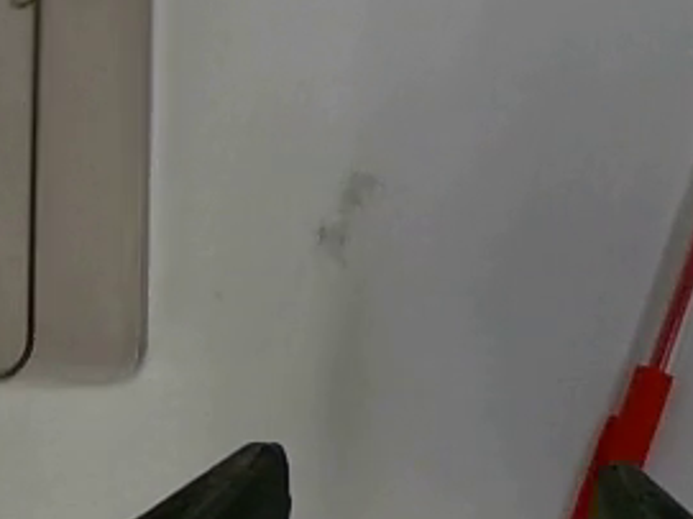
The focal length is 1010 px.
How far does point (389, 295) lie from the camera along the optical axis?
0.906 feet

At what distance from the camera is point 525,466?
0.261 meters

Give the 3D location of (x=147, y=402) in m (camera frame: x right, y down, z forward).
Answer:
(-0.055, 0.040, 0.287)

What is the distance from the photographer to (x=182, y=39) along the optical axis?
30.0 cm

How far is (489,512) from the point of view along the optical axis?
0.262 m

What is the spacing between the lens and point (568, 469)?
25.9cm

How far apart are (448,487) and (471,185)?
0.082m

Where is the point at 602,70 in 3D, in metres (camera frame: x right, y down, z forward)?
(0.069, -0.051, 0.272)

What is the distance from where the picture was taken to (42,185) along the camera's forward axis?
302 millimetres

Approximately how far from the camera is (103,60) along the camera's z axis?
0.303 m

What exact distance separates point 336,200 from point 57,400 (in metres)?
0.097

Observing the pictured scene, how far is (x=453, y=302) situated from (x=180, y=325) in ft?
0.253

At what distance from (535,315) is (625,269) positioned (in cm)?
2.7

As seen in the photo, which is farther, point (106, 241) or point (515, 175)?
point (106, 241)

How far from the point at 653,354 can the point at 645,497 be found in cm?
14.4

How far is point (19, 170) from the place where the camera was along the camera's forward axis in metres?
0.305

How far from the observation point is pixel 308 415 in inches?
10.88

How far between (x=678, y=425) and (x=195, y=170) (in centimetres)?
15.1

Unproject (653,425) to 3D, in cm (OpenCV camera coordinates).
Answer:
(7.9, 4.3, 25.0)

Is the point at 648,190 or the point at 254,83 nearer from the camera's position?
the point at 648,190
